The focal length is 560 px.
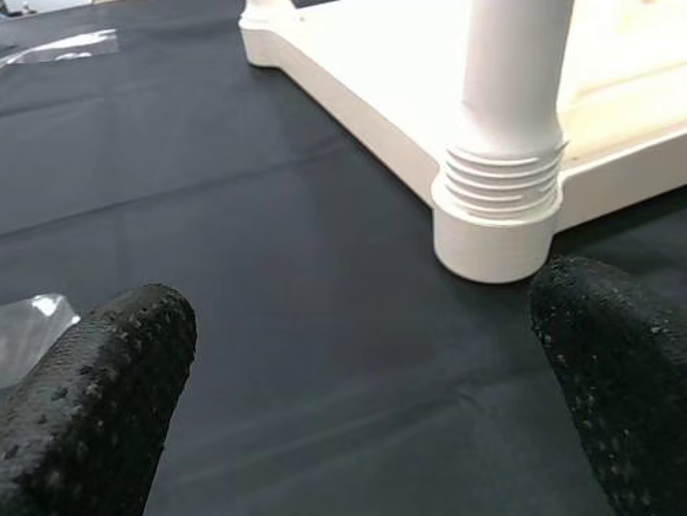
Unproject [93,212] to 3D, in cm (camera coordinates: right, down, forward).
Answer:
(-14.6, -2.7, 32.2)

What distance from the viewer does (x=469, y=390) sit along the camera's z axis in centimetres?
20.5

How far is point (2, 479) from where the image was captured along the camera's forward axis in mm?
55

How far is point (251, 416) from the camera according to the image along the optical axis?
0.20m

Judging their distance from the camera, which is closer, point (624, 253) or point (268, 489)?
point (268, 489)

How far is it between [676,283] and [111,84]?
0.46 metres

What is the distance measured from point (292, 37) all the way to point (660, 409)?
1.404 ft

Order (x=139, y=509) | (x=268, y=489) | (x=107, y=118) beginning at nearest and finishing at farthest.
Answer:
(x=139, y=509), (x=268, y=489), (x=107, y=118)

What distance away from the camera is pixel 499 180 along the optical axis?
221 millimetres

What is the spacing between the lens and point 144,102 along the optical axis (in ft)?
1.46

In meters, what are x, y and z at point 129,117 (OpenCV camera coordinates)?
(-0.165, -0.109, 0.425)

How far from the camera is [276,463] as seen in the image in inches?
7.38

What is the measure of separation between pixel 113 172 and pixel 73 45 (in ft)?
1.05

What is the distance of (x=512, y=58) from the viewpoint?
199mm

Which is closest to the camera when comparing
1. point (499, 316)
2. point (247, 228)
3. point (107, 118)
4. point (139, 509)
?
point (139, 509)

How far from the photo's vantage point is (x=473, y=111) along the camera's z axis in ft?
0.71

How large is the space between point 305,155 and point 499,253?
0.530 feet

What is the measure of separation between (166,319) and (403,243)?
19.7cm

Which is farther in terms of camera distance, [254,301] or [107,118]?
[107,118]

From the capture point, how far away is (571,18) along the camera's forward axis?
0.20 m

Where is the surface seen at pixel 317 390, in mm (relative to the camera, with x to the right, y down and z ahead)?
(-10, 50, 210)

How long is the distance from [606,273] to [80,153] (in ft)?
1.25
